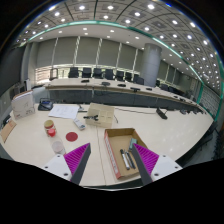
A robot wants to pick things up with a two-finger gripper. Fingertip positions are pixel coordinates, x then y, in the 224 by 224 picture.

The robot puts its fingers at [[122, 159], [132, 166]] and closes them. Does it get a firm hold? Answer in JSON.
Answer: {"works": false, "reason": "too_narrow"}

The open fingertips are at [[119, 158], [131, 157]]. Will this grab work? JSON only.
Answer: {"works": true}

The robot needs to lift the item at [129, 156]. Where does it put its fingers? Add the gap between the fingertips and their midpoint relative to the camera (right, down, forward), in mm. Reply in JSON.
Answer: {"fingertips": [[120, 162], [133, 159]], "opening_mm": 89, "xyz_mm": [84, 287, 441]}

